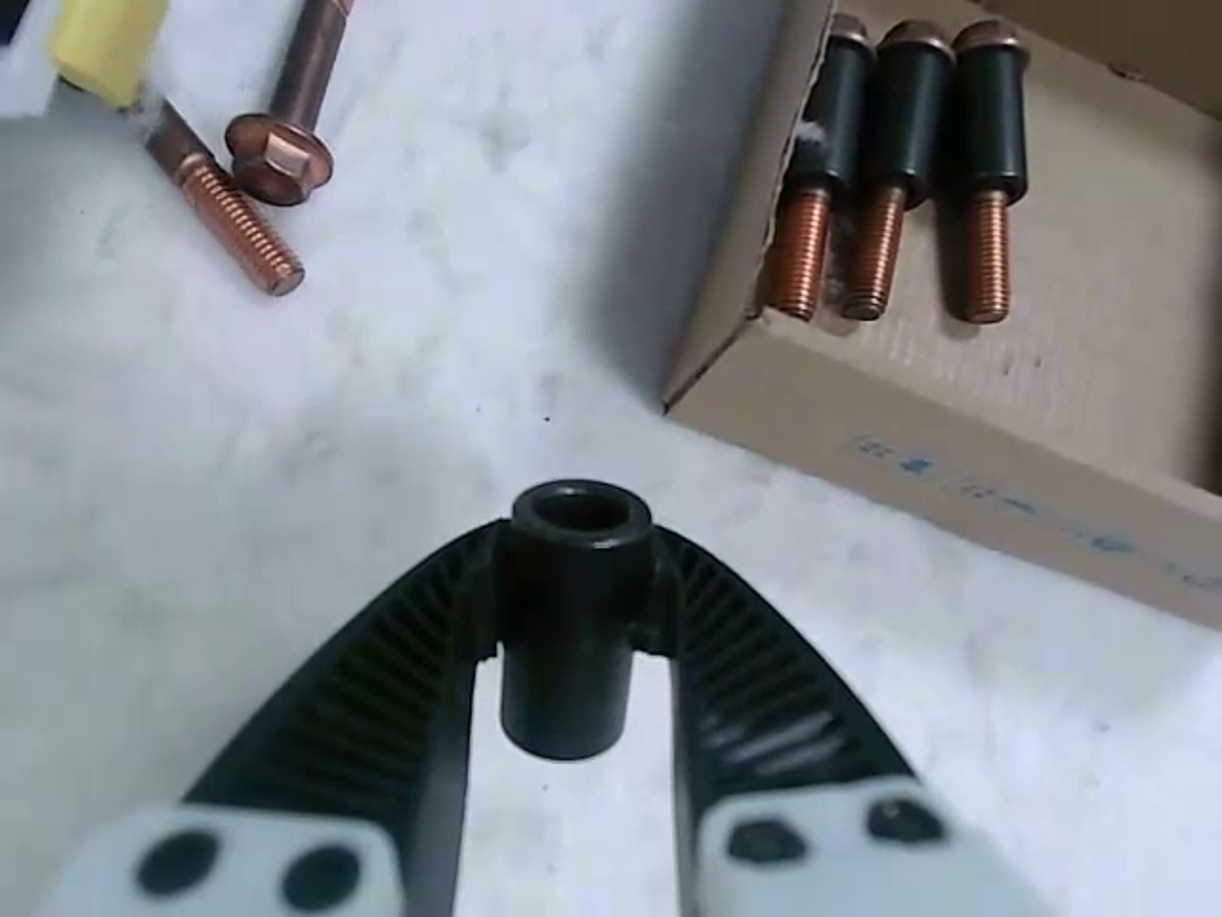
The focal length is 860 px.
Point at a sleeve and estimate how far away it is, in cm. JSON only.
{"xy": [568, 667], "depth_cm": 12.4}
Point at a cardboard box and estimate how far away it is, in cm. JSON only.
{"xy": [957, 480], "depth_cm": 16.5}
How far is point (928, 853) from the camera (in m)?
0.076
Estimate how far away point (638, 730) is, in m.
0.166
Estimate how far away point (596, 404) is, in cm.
18.6
